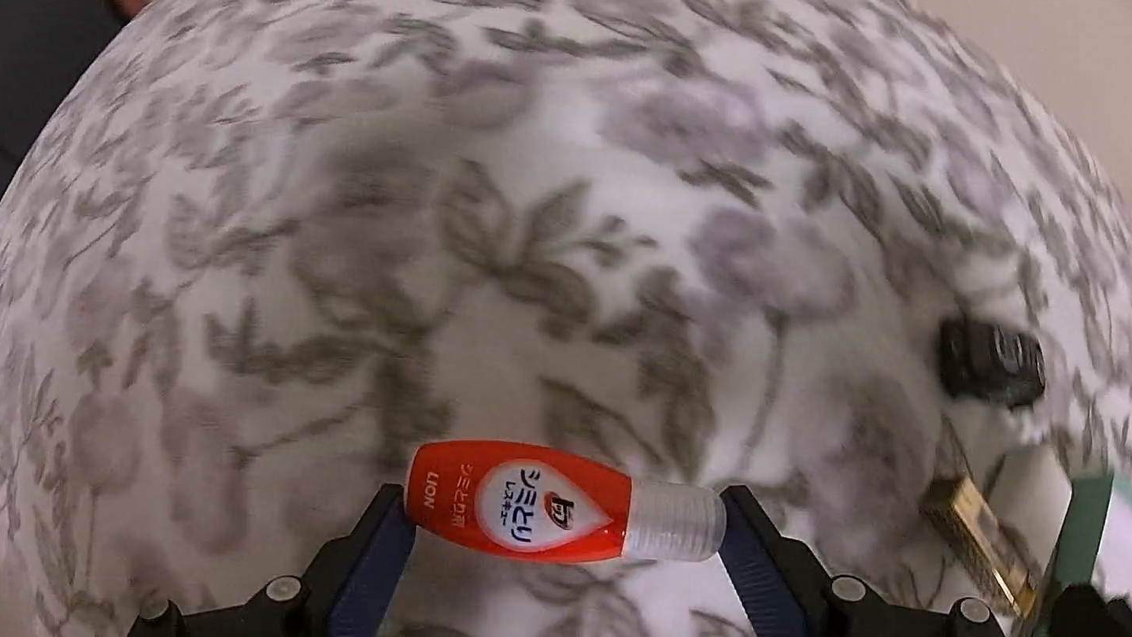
What's the tube located at x=521, y=501's width? Reply in plain English.

To grasp the tube located at x=521, y=501, the gripper must open about 24 mm.

If you measured straight from the grey floral fleece blanket located at x=626, y=178 to the tube located at x=521, y=501 with a ruler, what would you get? Reply in plain English.

Going straight from the grey floral fleece blanket located at x=626, y=178 to the tube located at x=521, y=501 covers 125 mm.

